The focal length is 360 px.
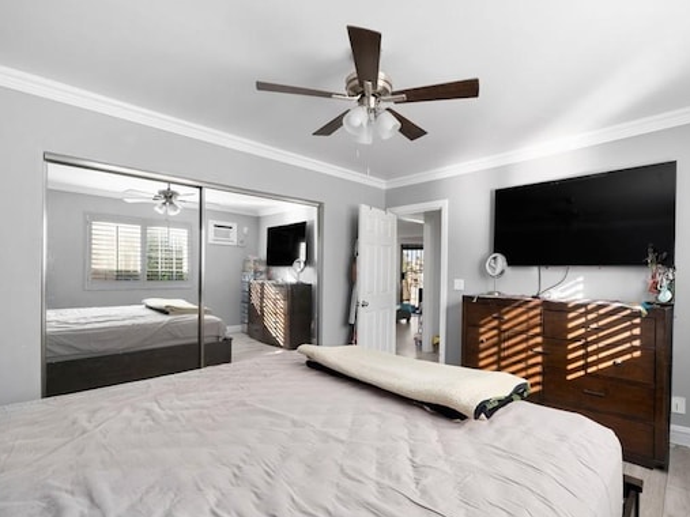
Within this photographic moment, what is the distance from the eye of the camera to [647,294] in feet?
8.45

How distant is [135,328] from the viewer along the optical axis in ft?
9.81

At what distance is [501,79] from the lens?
217cm

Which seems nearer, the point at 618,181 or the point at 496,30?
the point at 496,30

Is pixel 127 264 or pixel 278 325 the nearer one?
pixel 127 264

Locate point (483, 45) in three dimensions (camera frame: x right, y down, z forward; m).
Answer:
(0.76, -1.14, 1.86)

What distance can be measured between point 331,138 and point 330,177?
896 millimetres

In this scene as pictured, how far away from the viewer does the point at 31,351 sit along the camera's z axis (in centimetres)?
252

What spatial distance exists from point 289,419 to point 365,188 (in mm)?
3616

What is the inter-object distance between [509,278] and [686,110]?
186 centimetres

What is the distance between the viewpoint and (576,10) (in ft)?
5.15

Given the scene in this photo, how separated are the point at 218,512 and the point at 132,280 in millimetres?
2660

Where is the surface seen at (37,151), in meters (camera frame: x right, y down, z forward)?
(-1.97, -0.69, 2.55)

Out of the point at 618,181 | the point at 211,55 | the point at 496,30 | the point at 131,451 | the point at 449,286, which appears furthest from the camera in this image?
the point at 449,286

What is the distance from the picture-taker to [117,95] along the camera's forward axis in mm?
2714

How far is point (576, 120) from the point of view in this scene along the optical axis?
2.66 meters

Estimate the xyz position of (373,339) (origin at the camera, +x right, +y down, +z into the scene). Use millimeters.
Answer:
(375, 986, 4270)

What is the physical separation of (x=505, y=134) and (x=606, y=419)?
93.9 inches

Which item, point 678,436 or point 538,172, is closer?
point 678,436

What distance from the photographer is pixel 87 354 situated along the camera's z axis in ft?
9.09

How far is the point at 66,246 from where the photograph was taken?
2723 millimetres

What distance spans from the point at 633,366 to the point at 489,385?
167 centimetres

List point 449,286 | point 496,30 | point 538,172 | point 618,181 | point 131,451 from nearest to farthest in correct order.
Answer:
point 131,451, point 496,30, point 618,181, point 538,172, point 449,286
